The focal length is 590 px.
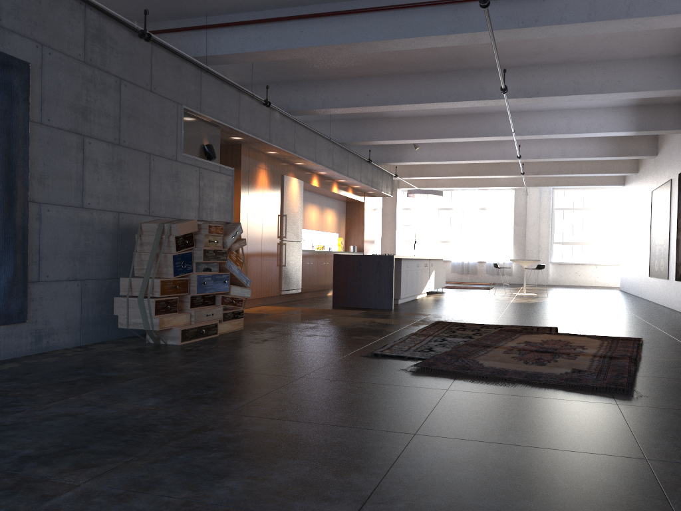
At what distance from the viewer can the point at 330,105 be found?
10.2 meters

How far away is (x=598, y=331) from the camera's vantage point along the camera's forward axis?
7.84 metres

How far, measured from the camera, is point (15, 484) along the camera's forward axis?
2300 millimetres

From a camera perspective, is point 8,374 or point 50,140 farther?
point 50,140

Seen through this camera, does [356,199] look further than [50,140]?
Yes

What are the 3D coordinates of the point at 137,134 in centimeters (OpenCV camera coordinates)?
(-248, -146, 642)

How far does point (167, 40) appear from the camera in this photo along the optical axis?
7764mm

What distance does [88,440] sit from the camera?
9.33 ft

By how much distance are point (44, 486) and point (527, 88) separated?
8725 mm

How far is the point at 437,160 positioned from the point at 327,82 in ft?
19.4

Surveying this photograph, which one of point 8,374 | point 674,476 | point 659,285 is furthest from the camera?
point 659,285

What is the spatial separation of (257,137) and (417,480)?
24.6 ft

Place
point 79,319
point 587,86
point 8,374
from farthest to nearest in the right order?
point 587,86 → point 79,319 → point 8,374

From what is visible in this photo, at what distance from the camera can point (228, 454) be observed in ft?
8.85

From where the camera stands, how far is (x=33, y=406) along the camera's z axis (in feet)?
11.3

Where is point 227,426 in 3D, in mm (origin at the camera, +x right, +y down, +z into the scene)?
(-733, 840, 3123)

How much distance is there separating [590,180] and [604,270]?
4.30m

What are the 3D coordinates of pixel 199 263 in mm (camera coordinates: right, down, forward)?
(-1805, -57, 6387)

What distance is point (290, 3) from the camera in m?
7.14

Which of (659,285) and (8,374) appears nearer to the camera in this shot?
(8,374)

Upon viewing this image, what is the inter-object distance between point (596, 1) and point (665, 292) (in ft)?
27.1

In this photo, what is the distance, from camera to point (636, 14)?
6.14 metres

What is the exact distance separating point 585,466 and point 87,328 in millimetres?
4877
